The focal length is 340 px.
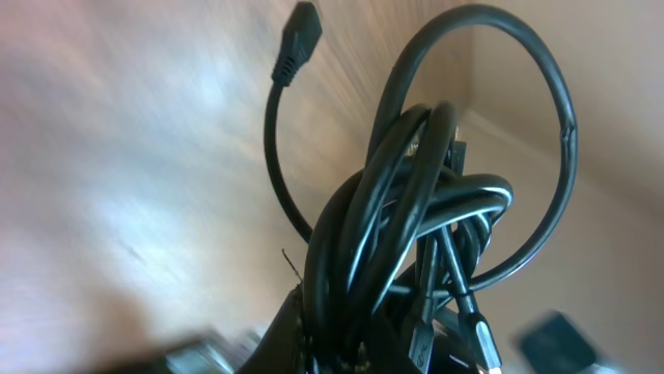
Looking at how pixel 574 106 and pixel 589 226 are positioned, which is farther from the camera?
pixel 589 226

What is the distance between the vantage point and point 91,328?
372 millimetres

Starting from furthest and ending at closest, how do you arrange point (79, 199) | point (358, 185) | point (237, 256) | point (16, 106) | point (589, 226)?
1. point (589, 226)
2. point (237, 256)
3. point (79, 199)
4. point (16, 106)
5. point (358, 185)

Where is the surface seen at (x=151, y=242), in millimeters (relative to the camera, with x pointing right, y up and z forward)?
(-191, -58, 354)

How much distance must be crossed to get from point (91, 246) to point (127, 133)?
0.120 m

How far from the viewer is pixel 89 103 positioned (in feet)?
0.744

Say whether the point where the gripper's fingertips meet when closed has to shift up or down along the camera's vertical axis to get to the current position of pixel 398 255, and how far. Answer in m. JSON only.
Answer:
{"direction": "up", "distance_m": 0.017}

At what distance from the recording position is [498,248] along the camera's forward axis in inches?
33.05

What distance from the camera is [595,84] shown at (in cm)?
51.6

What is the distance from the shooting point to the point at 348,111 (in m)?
0.474

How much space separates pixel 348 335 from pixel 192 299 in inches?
18.76

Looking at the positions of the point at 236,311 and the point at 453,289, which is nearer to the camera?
the point at 453,289

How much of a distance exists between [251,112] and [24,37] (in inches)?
7.13

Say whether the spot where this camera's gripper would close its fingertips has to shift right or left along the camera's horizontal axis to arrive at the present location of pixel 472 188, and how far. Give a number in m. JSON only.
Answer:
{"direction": "right", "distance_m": 0.047}

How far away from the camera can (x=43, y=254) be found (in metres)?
0.271

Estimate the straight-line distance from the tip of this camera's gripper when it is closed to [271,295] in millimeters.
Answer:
660

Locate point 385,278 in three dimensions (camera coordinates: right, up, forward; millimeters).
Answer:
(13, -22, 81)

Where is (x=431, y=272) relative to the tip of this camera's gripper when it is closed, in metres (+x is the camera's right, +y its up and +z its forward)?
(0.041, -0.001, 0.043)

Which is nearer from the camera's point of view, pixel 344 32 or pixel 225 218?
pixel 344 32

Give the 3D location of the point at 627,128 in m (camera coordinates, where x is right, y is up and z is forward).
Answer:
(0.491, 0.100, 0.555)

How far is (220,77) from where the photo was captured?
11.40 inches

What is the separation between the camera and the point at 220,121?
0.320 meters

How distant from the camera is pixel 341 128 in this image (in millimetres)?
491

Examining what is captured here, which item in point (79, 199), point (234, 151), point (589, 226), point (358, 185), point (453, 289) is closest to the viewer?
point (358, 185)

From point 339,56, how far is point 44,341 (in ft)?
1.402

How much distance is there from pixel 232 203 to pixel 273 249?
0.190m

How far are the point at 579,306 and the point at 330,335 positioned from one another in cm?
90.8
